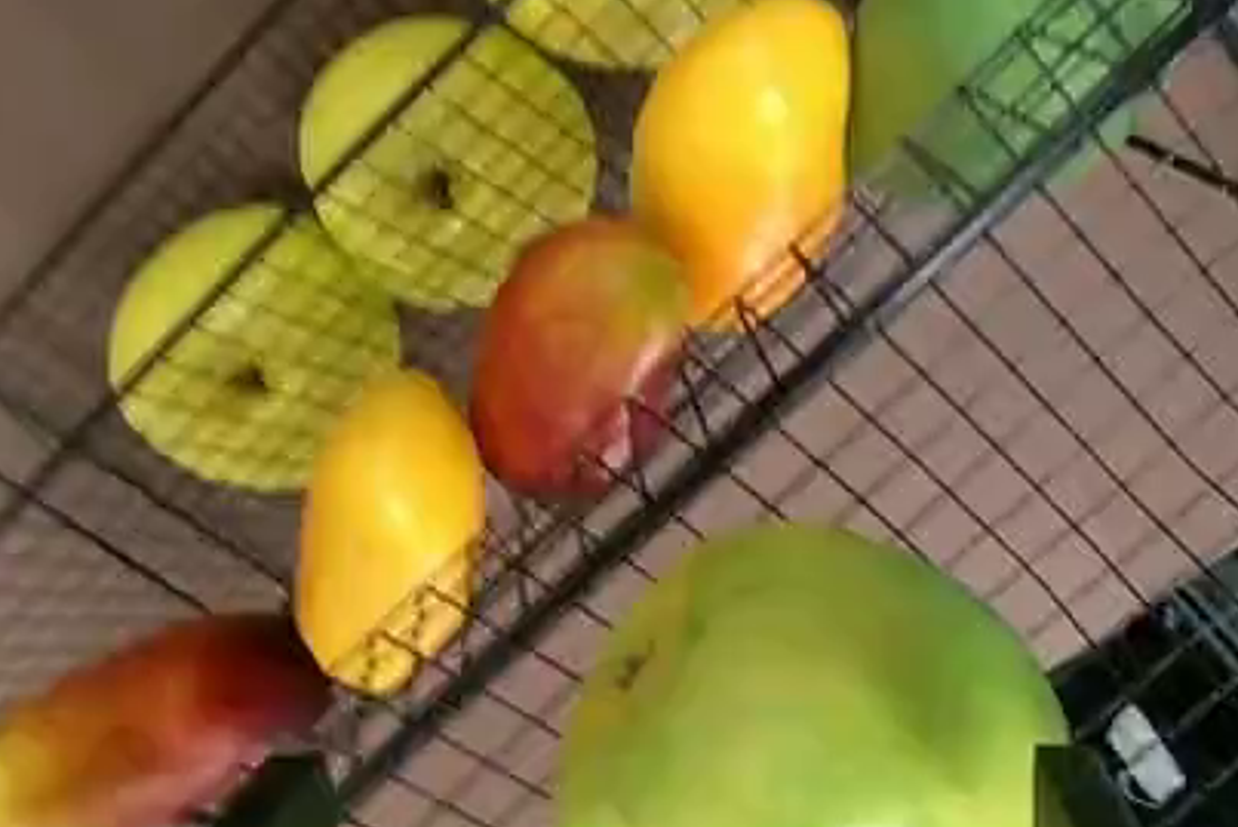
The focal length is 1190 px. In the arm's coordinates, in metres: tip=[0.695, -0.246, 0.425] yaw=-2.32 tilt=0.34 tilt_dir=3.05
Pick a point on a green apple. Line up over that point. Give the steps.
Green apple: pixel (803, 785)
Where the gripper would land: (578, 268)
Gap right in the image ≈ 0.017 m
Gap up in the image ≈ -0.018 m
Image right, in the arm's axes = (cos(yaw), sin(yaw)) = (cos(-2.32), sin(-2.32)) = (-0.681, -0.732)
Image up, in the arm's axes = (-sin(yaw), cos(yaw)) = (0.732, -0.681)
Move = gap right · image right + gap up · image up = 0.017 · (-0.681, -0.732) + (-0.018) · (0.732, -0.681) = (-0.025, 0.000) m
Goal = tip + move = (0.695, -0.246) + (-0.025, 0.000) = (0.670, -0.246) m
Length of the move = √((-0.025)² + 0.000²) = 0.025 m
Already lined up (within 0.02 m)? 0.025 ≥ 0.02, so no
